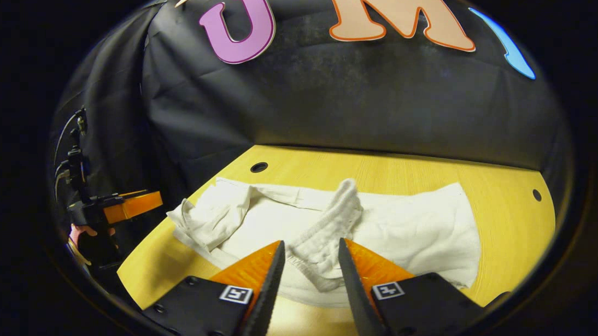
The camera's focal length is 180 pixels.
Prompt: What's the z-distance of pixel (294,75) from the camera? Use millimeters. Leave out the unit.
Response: 343

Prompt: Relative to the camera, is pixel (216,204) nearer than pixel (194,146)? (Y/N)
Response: Y

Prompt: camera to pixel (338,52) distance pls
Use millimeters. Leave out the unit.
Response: 272

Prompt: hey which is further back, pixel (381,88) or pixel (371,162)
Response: pixel (371,162)

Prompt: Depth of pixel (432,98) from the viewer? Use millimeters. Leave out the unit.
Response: 255

